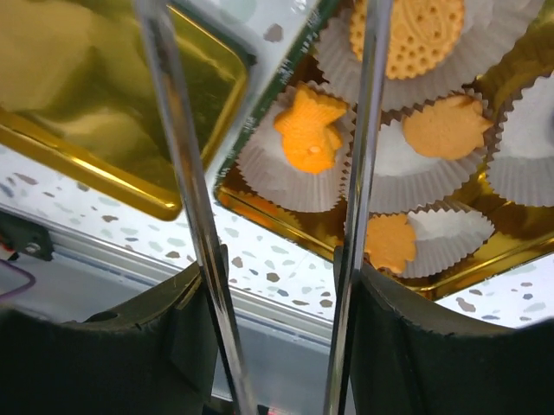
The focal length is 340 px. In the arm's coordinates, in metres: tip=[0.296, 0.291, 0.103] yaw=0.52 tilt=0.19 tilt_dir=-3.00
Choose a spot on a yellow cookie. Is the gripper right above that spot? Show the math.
Yellow cookie: at (447, 130)
Going straight down, the gripper lands at: (303, 156)
Gap right in the picture ≈ 0.072 m
Gap up in the picture ≈ 0.027 m
Picture right, in the arm's axes = (cos(yaw), sin(yaw)) = (cos(0.52), sin(0.52)) = (0.868, 0.497)
Picture up, in the arm's axes = (-sin(yaw), cos(yaw)) = (-0.497, 0.868)
Move = gap right × picture right + gap up × picture up = 0.072 × (0.868, 0.497) + 0.027 × (-0.497, 0.868) = (0.049, 0.059) m
Goal = tip + move = (0.296, 0.291) + (0.049, 0.059) = (0.345, 0.350) m
Length of the move = √(0.049² + 0.059²) = 0.077 m
Lined up (within 0.02 m)? 0.077 ≥ 0.02, so no
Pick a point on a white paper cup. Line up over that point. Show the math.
White paper cup: at (520, 172)
Going straight down, the gripper lands at: (303, 156)
Gap right in the picture ≈ 0.115 m
Gap up in the picture ≈ 0.009 m, ignoring height (the point only appears below the landing spot because of the viewpoint)
Picture right, in the arm's axes = (cos(yaw), sin(yaw)) = (cos(0.52), sin(0.52)) = (0.868, 0.497)
Picture up, in the arm's axes = (-sin(yaw), cos(yaw)) = (-0.497, 0.868)
Move = gap right × picture right + gap up × picture up = 0.115 × (0.868, 0.497) + 0.009 × (-0.497, 0.868) = (0.095, 0.065) m
Goal = tip + move = (0.296, 0.291) + (0.095, 0.065) = (0.391, 0.356) m
Length of the move = √(0.095² + 0.065²) = 0.115 m
Lined up to begin with (within 0.02 m)? 0.115 ≥ 0.02, so no
